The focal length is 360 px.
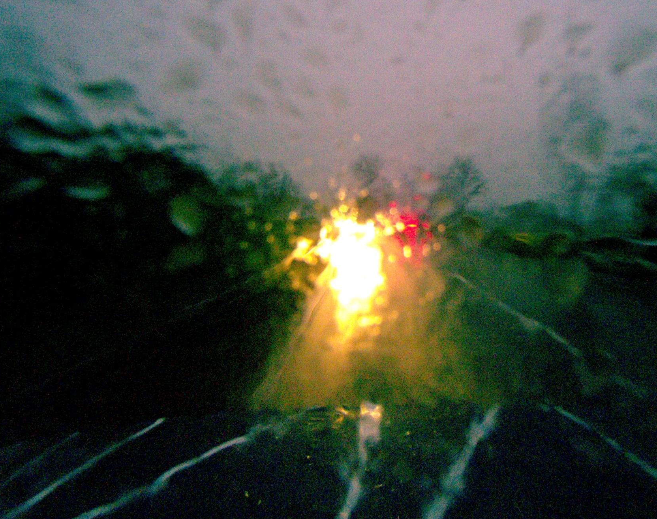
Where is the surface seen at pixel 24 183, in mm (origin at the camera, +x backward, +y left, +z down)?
(-9546, 7197, -1876)

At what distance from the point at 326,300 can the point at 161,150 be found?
21000 mm

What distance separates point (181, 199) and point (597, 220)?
16677mm

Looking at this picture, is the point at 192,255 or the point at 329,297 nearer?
the point at 329,297

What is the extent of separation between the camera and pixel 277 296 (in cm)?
884

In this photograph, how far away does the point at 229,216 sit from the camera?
20929mm

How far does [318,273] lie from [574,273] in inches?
296

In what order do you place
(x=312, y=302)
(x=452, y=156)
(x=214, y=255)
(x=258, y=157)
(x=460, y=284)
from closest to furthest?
(x=312, y=302) → (x=460, y=284) → (x=214, y=255) → (x=452, y=156) → (x=258, y=157)

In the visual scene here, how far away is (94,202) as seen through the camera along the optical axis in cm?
1106

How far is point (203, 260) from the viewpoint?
12593 mm

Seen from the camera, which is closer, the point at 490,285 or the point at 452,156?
the point at 490,285

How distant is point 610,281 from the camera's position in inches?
311

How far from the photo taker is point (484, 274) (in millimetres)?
9822

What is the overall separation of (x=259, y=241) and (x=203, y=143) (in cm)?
2367

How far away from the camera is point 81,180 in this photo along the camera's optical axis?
11.7m

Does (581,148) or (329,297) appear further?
(581,148)

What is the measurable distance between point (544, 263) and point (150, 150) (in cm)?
2066

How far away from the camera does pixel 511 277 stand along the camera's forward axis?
910 cm

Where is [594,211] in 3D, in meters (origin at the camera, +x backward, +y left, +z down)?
(-10.55, -8.65, -1.52)

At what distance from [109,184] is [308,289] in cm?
821

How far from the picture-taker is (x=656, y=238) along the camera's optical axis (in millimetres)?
21758

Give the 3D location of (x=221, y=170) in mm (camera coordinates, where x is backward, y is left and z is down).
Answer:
(-39813, 11243, -9689)

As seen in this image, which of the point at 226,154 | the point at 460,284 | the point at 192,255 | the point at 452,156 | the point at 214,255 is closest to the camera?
the point at 460,284
